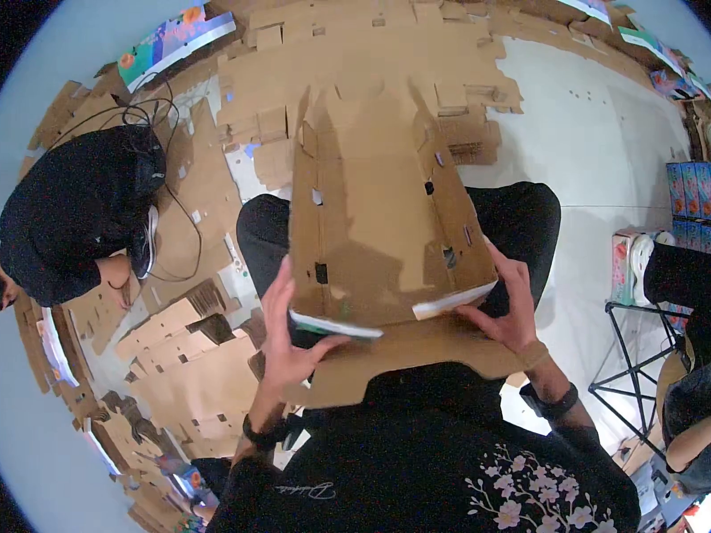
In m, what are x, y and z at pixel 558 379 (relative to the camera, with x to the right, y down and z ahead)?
(0.302, 0.165, 0.299)

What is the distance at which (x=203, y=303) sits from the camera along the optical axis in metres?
0.718

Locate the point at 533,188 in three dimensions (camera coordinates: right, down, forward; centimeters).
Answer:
(36.6, -17.0, 46.3)

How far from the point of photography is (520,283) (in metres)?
0.313

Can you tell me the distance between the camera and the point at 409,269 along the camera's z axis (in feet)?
1.633

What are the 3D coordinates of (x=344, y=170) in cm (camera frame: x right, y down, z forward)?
(-2.7, -21.9, 59.6)

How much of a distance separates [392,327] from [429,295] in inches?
4.57

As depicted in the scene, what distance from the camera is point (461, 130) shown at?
60.7 centimetres

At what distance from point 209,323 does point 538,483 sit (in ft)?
2.788

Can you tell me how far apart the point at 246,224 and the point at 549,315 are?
93.3cm

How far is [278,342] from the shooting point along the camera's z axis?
0.324m

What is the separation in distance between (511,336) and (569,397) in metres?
0.170

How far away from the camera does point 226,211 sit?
2.492 ft

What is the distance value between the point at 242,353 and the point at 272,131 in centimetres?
62.9

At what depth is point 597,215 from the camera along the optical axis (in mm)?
617

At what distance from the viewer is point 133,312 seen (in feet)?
2.769

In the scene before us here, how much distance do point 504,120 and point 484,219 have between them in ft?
1.328

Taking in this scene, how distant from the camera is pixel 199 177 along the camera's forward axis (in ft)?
2.427
